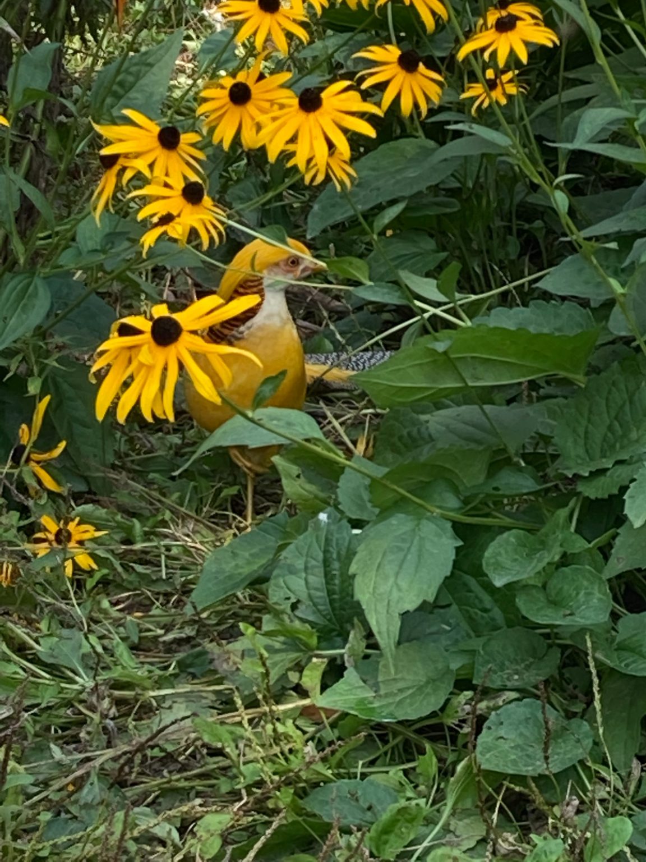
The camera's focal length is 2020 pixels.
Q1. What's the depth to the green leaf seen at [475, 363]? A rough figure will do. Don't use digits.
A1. One hundred thirty-four centimetres

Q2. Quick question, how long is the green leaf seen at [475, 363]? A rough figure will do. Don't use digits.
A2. Sixteen centimetres

